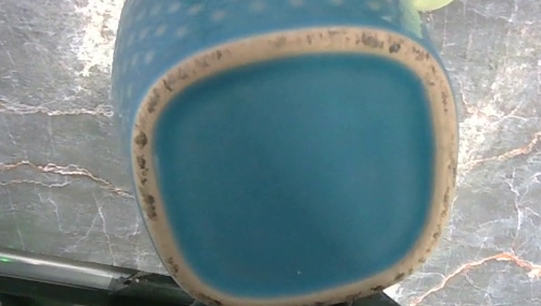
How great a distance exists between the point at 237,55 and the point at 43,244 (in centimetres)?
16.2

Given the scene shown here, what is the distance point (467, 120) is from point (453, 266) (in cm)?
8.0

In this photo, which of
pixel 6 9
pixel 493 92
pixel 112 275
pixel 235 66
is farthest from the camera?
pixel 112 275

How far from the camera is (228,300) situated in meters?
0.083

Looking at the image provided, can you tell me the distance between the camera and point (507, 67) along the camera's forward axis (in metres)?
0.181

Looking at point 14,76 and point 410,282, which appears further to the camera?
point 410,282

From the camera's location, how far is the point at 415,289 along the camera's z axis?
230mm

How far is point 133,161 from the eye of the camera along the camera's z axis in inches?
2.98

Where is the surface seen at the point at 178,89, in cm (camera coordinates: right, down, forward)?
(-1.4, -0.9, 7.1)

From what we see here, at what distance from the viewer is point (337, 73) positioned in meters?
0.073

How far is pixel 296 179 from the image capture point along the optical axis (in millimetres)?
77

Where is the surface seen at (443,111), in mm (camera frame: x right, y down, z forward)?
(31, -7, 80)

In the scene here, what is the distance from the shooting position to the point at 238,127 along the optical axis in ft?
0.243

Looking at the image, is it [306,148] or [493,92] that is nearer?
[306,148]

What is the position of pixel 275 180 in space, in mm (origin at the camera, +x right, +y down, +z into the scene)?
(1, 5, 77)

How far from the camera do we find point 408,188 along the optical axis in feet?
0.269

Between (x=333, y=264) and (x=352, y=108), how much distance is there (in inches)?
1.12

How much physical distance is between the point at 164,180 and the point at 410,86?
1.69 inches

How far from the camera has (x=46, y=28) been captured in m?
0.160

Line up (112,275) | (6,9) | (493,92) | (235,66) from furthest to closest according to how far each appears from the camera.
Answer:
(112,275) > (493,92) > (6,9) > (235,66)

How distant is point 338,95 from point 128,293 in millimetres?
171

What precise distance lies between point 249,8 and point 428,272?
0.625 ft

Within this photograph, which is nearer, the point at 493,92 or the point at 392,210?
the point at 392,210
